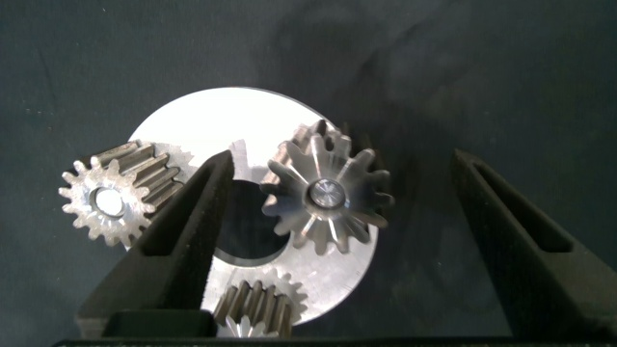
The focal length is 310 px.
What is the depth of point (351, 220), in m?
0.111
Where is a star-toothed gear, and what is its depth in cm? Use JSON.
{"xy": [328, 197], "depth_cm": 11.0}
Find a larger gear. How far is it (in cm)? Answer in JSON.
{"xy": [106, 197], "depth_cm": 13.3}
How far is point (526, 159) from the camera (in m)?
0.144
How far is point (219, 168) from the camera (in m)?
0.112
